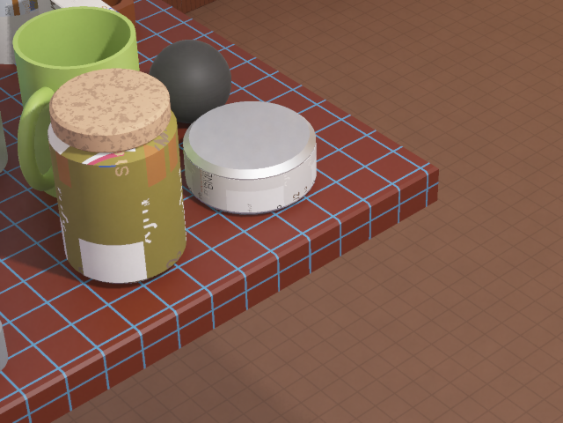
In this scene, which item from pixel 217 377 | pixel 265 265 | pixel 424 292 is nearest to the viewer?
pixel 265 265

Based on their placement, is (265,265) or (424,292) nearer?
(265,265)

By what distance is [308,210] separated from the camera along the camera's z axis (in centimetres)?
89.7

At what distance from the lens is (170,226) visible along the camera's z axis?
2.725 ft

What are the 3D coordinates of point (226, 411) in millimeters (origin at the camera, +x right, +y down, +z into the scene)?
(-65, 237, 1690)

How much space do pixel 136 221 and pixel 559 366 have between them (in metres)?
1.035

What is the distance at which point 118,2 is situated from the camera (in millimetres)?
1089

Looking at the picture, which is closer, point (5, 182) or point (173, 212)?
point (173, 212)

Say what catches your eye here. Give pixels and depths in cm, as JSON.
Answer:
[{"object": "ball", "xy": [193, 77], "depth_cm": 93.9}, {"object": "jar", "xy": [117, 175], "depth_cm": 78.9}]

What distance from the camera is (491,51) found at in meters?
2.323

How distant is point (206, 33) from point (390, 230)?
0.920 meters

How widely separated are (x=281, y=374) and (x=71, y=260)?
91.6cm

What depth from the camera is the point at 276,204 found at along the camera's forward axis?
88.9cm

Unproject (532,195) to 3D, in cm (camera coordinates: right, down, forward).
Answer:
(35.6, -2.3, 201.2)

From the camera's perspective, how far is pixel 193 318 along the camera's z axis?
835 millimetres

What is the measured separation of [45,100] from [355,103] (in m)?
1.386

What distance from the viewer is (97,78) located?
0.818 metres

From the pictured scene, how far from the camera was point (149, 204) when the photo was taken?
809 mm
